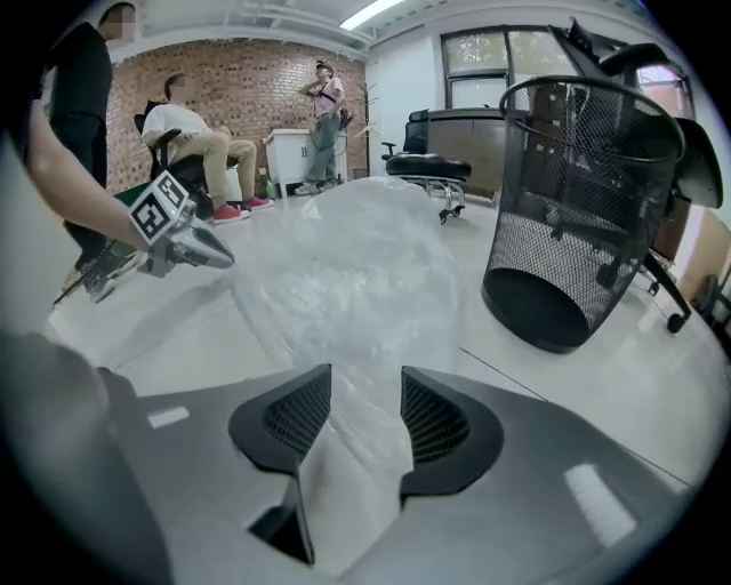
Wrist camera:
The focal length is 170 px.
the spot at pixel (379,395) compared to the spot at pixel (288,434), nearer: spot at pixel (288,434)
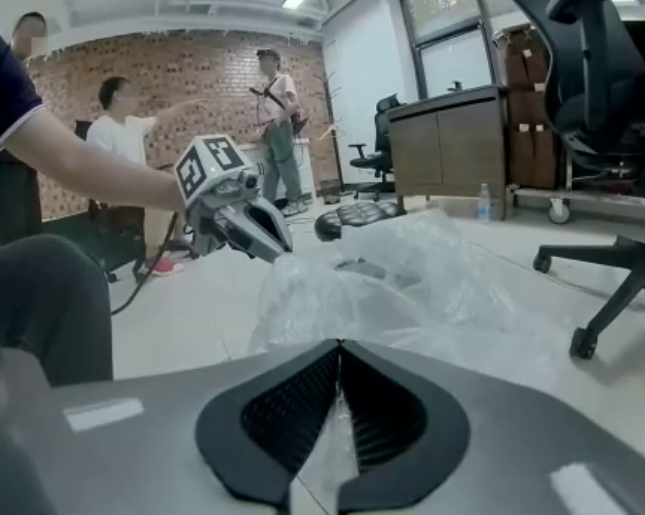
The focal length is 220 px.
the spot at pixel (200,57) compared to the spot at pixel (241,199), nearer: spot at pixel (241,199)
